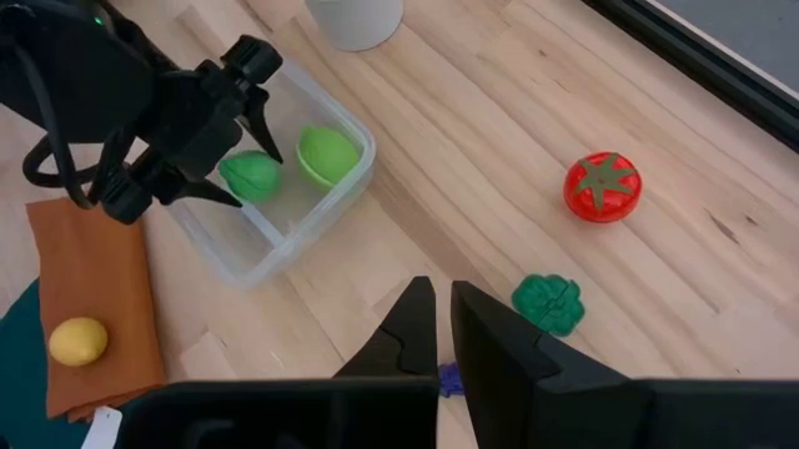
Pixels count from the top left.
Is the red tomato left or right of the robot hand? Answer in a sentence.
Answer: To bring the tool in line with the red tomato, nudge it right.
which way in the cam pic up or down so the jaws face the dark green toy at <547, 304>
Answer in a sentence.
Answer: Per the wrist feed, pointing the jaws at the dark green toy at <547, 304> needs a move down.
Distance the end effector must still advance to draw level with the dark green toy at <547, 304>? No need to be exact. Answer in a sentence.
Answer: For the fingertips to be even with the dark green toy at <547, 304>, the arm must advance 15 cm.
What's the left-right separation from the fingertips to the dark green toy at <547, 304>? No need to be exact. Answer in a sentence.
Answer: Compared with the fingertips, the dark green toy at <547, 304> sits off to the side by 9 cm right.
